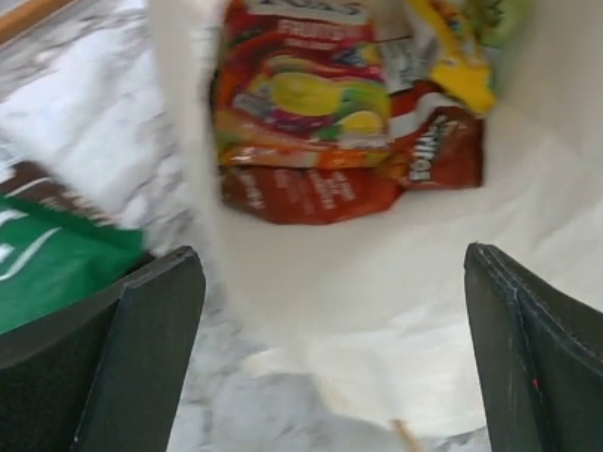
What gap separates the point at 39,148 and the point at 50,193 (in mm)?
77

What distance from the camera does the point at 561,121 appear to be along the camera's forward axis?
336 mm

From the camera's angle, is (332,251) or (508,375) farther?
(332,251)

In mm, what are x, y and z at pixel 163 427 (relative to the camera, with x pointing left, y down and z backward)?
(28, 41, -125)

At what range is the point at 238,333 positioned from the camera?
1.247ft

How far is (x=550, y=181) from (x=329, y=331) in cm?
15.8

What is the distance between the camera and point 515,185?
1.194 feet

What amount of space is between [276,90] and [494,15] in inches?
6.46

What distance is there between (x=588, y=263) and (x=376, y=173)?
16.2cm

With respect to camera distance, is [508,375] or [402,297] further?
[402,297]

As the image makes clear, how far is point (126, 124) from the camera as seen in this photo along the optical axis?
1.465ft

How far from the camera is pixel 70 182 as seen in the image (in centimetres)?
42.0

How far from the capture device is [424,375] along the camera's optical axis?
0.962 feet

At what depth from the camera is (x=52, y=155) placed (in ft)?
1.41

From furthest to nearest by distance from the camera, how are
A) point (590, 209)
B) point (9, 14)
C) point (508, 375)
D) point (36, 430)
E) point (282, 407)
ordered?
point (9, 14) → point (282, 407) → point (590, 209) → point (508, 375) → point (36, 430)

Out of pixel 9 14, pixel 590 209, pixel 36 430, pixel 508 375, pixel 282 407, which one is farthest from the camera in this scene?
pixel 9 14

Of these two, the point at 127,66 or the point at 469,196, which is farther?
the point at 127,66

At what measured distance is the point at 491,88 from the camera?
0.42 metres

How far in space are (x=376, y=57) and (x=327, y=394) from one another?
26.5 centimetres

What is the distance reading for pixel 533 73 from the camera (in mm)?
372

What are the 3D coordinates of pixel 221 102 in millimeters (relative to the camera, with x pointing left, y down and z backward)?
(53, -84, -397)

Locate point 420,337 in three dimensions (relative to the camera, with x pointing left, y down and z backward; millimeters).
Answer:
(-64, 60, -314)

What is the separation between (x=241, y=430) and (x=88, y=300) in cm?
26.4
